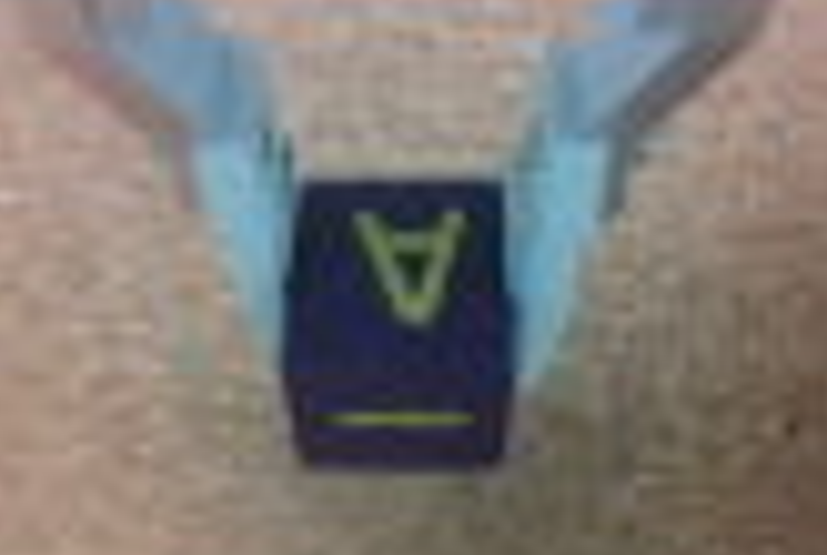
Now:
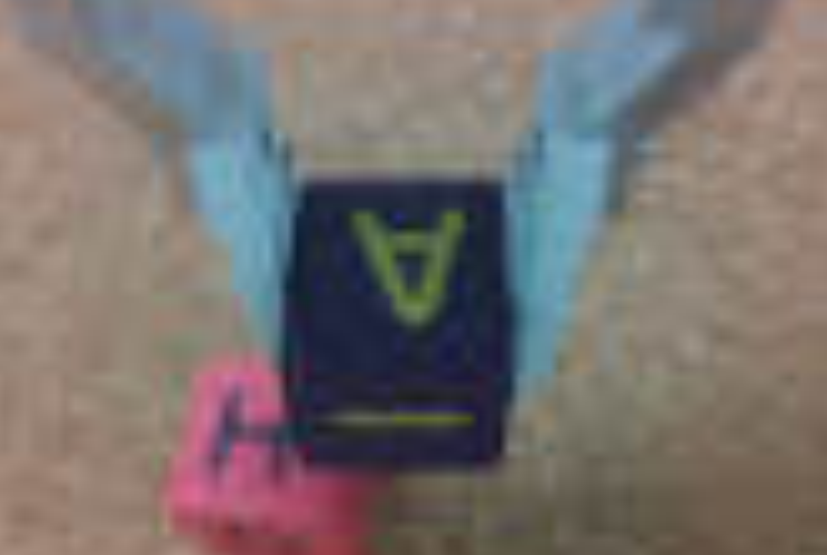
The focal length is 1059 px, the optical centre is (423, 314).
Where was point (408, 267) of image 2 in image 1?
moved
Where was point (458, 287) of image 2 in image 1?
moved
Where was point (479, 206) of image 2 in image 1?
moved
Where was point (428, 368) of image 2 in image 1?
moved
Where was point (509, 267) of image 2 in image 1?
moved
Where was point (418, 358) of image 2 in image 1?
moved
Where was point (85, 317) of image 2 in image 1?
out of view
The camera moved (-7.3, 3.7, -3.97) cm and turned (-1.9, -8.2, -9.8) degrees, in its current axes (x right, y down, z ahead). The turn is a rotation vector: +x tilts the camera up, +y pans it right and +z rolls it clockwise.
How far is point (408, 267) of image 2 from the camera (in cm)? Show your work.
Match in image 1: it moved, so can't triangulate
Depth: about 16.7 cm
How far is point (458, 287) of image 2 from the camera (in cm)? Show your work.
Match in image 1: it moved, so can't triangulate
Depth: about 16.6 cm
